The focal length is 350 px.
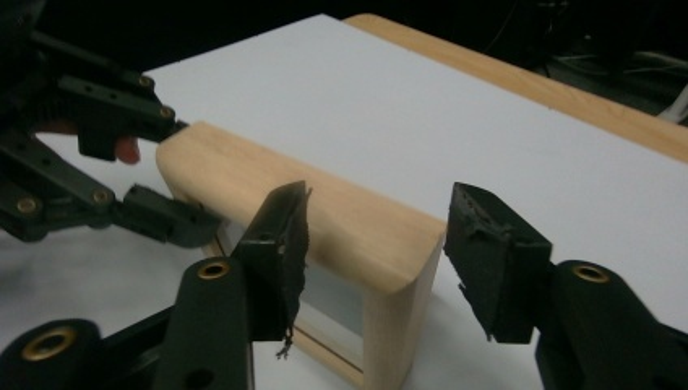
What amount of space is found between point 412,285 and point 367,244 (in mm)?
19

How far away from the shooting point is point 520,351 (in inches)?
7.74

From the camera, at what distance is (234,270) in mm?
70

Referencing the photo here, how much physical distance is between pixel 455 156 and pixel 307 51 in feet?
0.93

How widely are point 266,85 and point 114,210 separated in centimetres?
31.6

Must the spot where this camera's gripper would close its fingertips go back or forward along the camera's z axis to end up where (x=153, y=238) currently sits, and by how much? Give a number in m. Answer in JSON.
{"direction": "forward", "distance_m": 0.044}

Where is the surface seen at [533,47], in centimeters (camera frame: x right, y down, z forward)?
(88.3, -68.2, 163.1)

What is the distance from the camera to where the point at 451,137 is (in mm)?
338

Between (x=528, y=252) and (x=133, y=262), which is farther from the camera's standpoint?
(x=133, y=262)

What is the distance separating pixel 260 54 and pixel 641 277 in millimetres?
477

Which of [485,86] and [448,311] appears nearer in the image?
[448,311]

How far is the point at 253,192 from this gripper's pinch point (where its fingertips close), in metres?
0.05

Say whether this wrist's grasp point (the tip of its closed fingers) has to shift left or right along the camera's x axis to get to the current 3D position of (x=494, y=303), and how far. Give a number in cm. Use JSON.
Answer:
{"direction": "right", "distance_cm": 2.3}

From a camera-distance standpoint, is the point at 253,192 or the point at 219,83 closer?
the point at 253,192

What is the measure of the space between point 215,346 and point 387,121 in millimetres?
332

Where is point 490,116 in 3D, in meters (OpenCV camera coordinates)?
(0.150, -0.080, 0.358)

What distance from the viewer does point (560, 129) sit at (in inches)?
13.30

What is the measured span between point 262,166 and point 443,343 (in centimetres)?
14.5

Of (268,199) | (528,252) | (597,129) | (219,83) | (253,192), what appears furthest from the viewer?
(219,83)

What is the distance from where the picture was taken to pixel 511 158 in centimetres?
31.2

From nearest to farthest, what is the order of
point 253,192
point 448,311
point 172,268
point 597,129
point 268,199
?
point 268,199
point 253,192
point 448,311
point 172,268
point 597,129

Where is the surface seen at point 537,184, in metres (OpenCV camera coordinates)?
(0.159, -0.008, 0.288)

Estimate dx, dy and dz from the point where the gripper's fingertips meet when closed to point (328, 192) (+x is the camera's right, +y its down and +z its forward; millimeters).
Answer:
(-14, -7, 21)

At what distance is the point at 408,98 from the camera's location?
390 millimetres

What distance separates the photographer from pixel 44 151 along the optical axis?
0.452 ft

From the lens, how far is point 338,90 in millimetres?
412

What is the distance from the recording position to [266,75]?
0.45 meters
